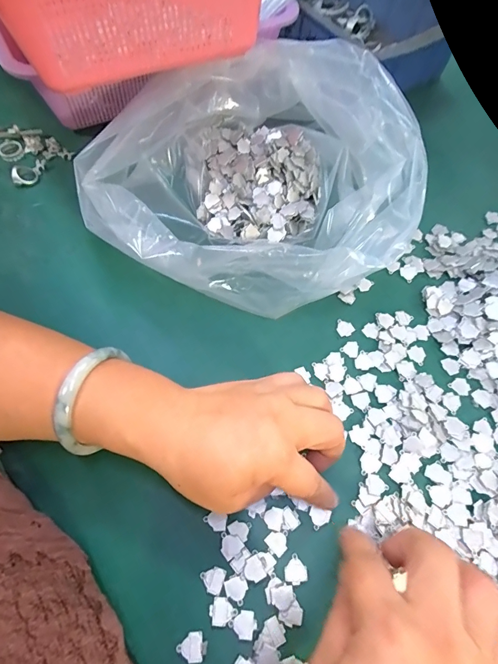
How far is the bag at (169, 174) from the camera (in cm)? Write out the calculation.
Endpoints: (74, 174), (427, 174)
Real size ≈ 30.0 cm
Size in the image = 427 - 74 = 353 px
Focal length ≈ 380 px
Depth = focal length · real size / size in the image = 380 · 30.0 / 353 = 32.3 cm
